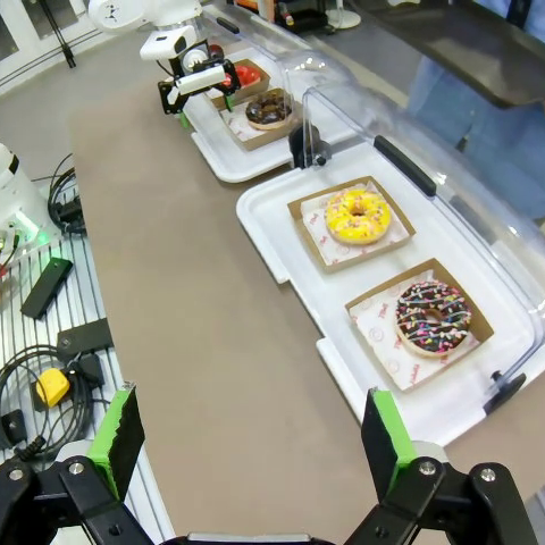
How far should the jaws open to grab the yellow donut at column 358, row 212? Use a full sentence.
The estimated width of the yellow donut at column 358, row 212 is 3.6 in.
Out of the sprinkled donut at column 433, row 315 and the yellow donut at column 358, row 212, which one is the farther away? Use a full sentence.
Depth comparison of the sprinkled donut at column 433, row 315 and the yellow donut at column 358, row 212: the farther is the yellow donut.
